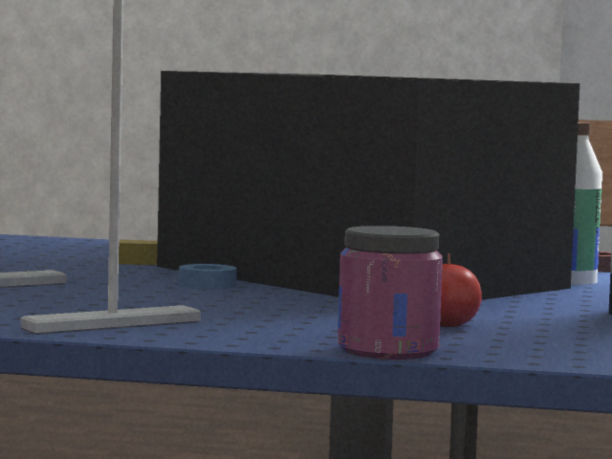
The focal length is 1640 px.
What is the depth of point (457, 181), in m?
1.616
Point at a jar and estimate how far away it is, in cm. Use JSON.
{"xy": [390, 293], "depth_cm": 129.6}
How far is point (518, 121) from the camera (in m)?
1.677
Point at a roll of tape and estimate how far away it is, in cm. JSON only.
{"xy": [207, 276], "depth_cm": 167.7}
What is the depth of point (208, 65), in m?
5.435
